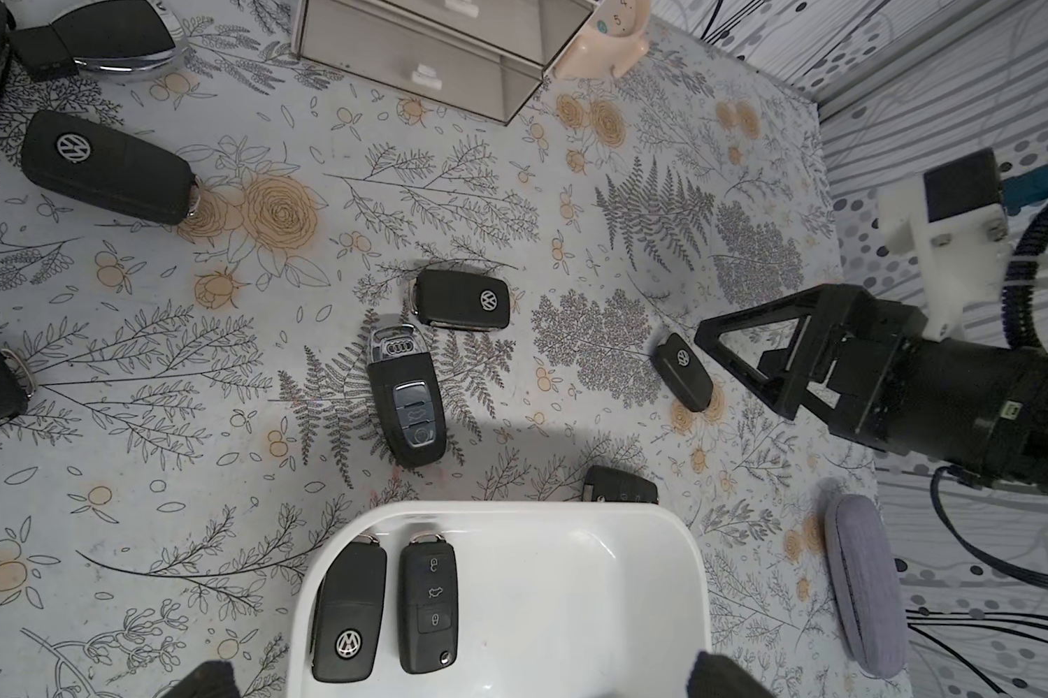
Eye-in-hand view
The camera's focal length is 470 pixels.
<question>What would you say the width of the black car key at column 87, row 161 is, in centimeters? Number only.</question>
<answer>3.5</answer>
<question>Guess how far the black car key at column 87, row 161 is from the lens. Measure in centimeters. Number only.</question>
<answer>21.5</answer>
